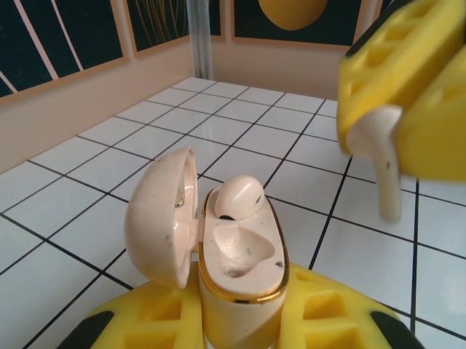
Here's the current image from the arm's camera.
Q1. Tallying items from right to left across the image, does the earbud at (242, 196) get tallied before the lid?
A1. Yes.

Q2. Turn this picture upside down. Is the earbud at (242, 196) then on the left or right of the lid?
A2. Left.

